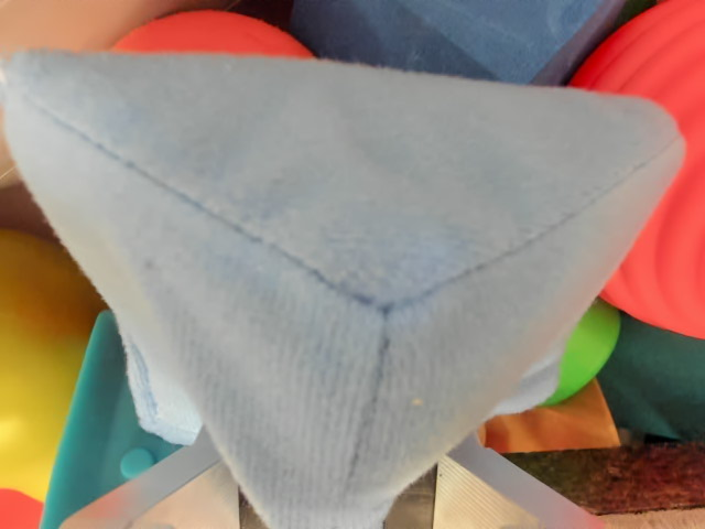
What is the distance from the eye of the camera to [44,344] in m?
0.135

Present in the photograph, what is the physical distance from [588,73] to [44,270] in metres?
0.134

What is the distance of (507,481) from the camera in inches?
4.52

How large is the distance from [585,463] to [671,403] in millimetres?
45

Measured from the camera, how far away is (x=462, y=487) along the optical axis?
119mm

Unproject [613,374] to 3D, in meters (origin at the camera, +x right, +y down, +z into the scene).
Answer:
(0.076, 0.032, 0.178)

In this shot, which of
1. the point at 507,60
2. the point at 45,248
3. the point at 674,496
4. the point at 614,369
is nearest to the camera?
the point at 507,60

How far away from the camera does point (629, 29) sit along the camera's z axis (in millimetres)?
125

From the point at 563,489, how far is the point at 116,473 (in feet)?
0.308

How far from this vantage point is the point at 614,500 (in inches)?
5.02

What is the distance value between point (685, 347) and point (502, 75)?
105 mm

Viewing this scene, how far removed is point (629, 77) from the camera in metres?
0.116

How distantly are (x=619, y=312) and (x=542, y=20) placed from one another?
0.099 metres

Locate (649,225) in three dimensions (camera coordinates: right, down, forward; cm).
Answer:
(5.4, -0.8, 11.1)

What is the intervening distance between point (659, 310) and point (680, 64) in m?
0.047

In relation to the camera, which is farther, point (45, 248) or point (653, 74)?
point (45, 248)

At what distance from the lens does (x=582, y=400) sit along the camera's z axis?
160mm

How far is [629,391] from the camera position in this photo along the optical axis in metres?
0.176

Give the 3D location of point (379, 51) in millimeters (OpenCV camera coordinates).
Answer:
(4, -42, 114)

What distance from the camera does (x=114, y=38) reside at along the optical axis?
4.43 inches

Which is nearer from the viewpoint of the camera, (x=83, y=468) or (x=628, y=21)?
(x=83, y=468)

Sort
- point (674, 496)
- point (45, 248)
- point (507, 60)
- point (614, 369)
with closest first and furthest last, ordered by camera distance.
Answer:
point (507, 60), point (674, 496), point (45, 248), point (614, 369)

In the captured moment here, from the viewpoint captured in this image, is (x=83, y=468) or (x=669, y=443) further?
(x=669, y=443)
